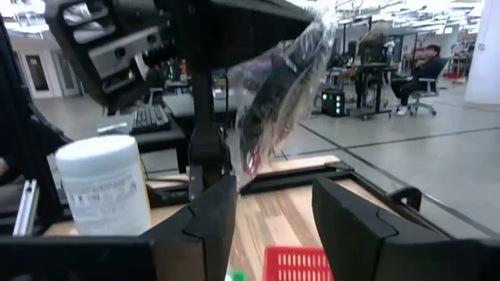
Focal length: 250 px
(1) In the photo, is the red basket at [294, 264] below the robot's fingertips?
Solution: yes
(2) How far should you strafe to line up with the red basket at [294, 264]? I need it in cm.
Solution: right by 5.4 cm
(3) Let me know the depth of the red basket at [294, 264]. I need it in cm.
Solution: around 37.0 cm
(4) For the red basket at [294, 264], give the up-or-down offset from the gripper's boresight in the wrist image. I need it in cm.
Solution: down by 24.3 cm
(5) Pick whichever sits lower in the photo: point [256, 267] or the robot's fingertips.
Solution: point [256, 267]
